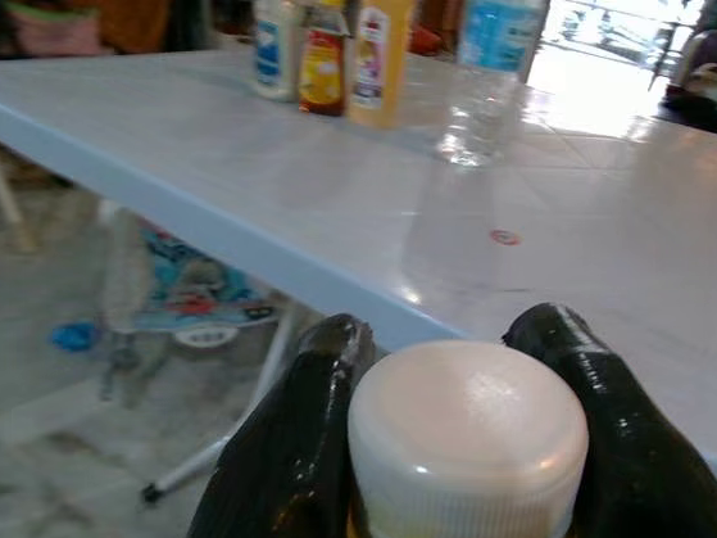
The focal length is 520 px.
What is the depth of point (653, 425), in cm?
6.2
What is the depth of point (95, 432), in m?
1.02
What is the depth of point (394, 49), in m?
0.51
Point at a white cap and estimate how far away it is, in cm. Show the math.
Location: (468, 435)
Opposite edges: (355, 469), (581, 469)
Size in the image = 581 - 355 = 226 px
Real size ≈ 2.6 cm
Distance = focal length × real size / size in the image = 520 × 2.6 / 226 = 6.0 cm
